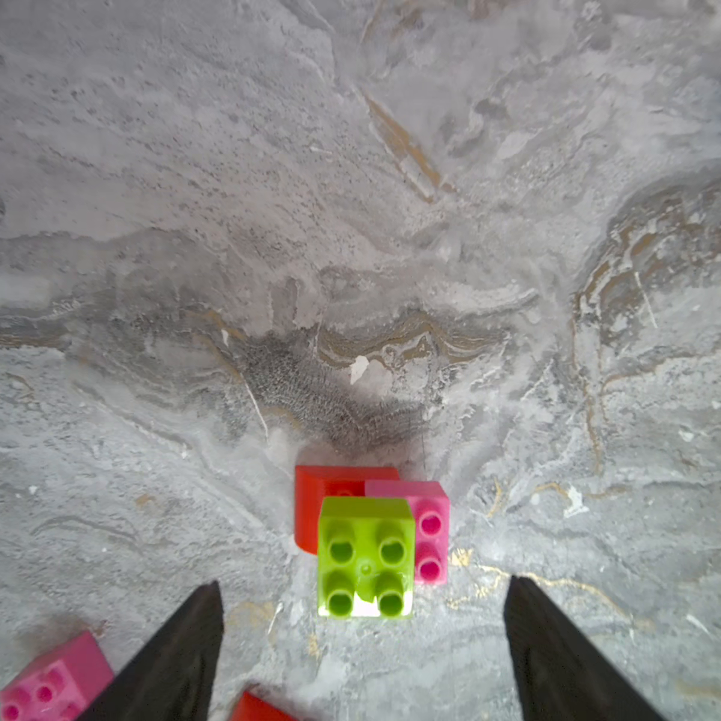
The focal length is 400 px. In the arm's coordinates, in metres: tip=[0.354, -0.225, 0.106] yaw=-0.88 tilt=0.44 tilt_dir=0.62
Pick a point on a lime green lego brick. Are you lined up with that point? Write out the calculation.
Lime green lego brick: pixel (365, 527)
Going straight down, the gripper lands at: (361, 530)
Offset right in the picture ≈ 0.001 m
Offset up in the picture ≈ 0.002 m
Picture right, in the arm's axes = (cos(yaw), sin(yaw)) = (cos(-0.88), sin(-0.88)) = (0.637, -0.771)
Picture up, in the arm's axes = (-sin(yaw), cos(yaw)) = (0.771, 0.637)
Move = offset right × picture right + offset up × picture up = 0.001 × (0.637, -0.771) + 0.002 × (0.771, 0.637) = (0.002, 0.001) m
Target = tip + move = (0.354, -0.225) + (0.002, 0.001) = (0.356, -0.224) m
Distance to move = √(0.002² + 0.001²) = 0.002 m
Lined up (within 0.02 m)? 0.002 < 0.02, so yes
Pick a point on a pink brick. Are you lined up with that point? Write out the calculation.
Pink brick: pixel (56, 687)
Going straight down, the gripper lands at: (361, 530)
Offset right in the picture ≈ -0.127 m
Offset up in the picture ≈ -0.075 m
Picture right, in the arm's axes = (cos(yaw), sin(yaw)) = (cos(-0.88), sin(-0.88)) = (0.637, -0.771)
Picture up, in the arm's axes = (-sin(yaw), cos(yaw)) = (0.771, 0.637)
Move = offset right × picture right + offset up × picture up = -0.127 × (0.637, -0.771) + (-0.075) × (0.771, 0.637) = (-0.139, 0.050) m
Target = tip + move = (0.354, -0.225) + (-0.139, 0.050) = (0.215, -0.175) m
Distance to move = √((-0.139)² + 0.050²) = 0.148 m
Lined up (within 0.02 m)? 0.148 ≥ 0.02, so no
